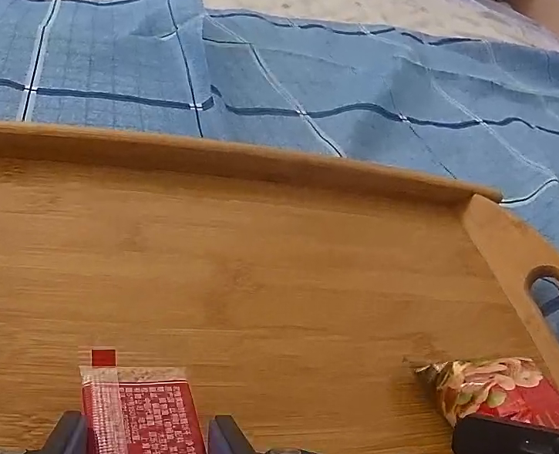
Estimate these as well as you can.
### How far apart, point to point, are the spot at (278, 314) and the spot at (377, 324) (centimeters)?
Approximately 4.9 cm.

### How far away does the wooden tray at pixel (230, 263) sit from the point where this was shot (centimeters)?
Approximately 25.9 cm.

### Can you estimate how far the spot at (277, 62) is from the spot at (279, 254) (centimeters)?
Approximately 25.9 cm.

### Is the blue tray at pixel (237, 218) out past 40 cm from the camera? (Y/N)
I don't see any blue tray in this image.

